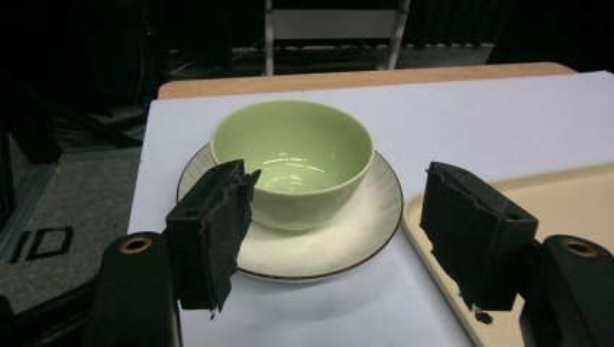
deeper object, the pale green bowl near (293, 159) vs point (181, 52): Point (181, 52).
